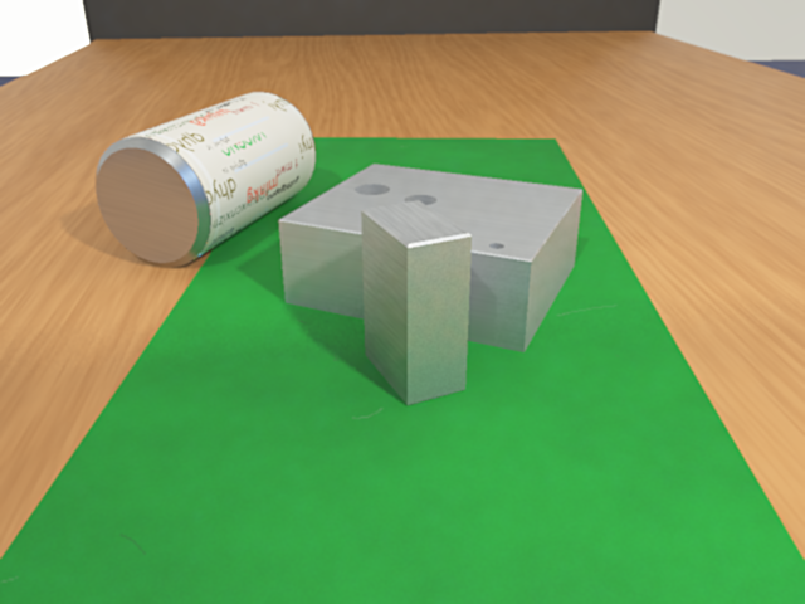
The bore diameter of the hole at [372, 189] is 17 millimeters.
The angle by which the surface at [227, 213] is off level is 80 deg.
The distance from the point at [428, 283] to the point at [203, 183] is 152 millimeters.
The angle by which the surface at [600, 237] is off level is 0 deg.
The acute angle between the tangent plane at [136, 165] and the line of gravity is 0 deg.
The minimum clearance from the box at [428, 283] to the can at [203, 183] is 109 millimeters.
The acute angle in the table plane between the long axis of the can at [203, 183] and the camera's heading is 20 deg.
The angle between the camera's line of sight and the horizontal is 27 deg.
